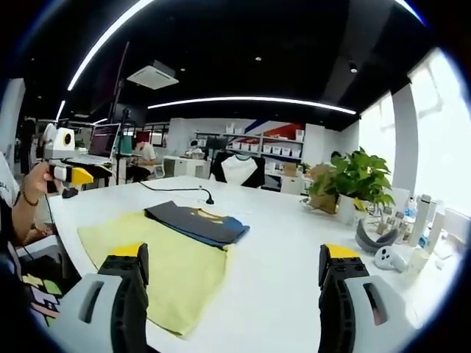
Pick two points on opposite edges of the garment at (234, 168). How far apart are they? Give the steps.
True size: about 46.8 cm
Opposite edges: (212, 166), (264, 173)
Size in pixels = sqrt((264 - 212)^2 + (173 - 166)^2) = 52 px
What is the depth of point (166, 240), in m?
0.336
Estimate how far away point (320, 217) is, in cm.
64.7
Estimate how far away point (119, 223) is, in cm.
35.1
